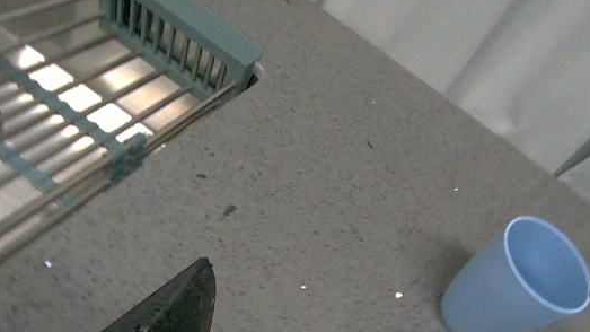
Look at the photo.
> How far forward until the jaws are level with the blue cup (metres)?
0.159 meters.
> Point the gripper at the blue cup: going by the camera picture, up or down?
Down.
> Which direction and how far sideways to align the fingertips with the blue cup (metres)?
0.095 meters to the right.
